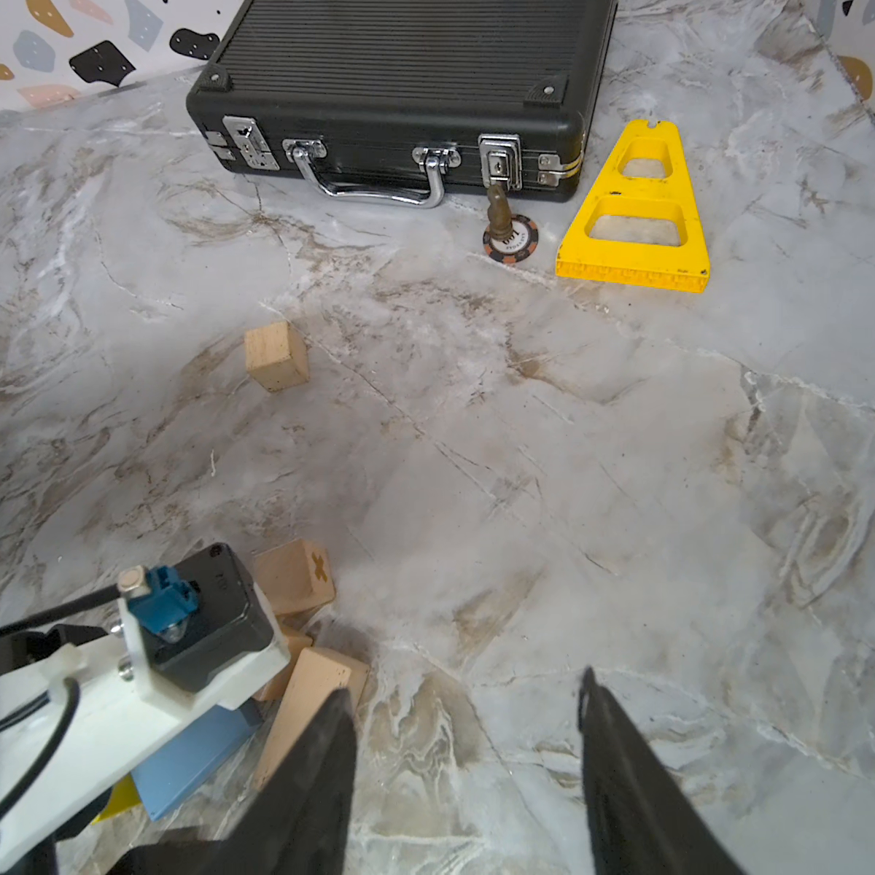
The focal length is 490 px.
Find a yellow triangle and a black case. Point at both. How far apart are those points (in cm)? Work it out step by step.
Yellow triangle: at (635, 221), depth ≈ 34.3 cm
Black case: at (386, 69), depth ≈ 34.5 cm
Gap in the image plane ≈ 20.1 cm
Depth gap = 34.5 - 34.3 = 0.2 cm
Distance = √(gap in the image plane² + depth gap²) = √(20.1² + 0.2²) = 20.1 cm
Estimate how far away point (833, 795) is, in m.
0.221
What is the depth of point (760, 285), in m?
0.314
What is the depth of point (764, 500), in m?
0.268
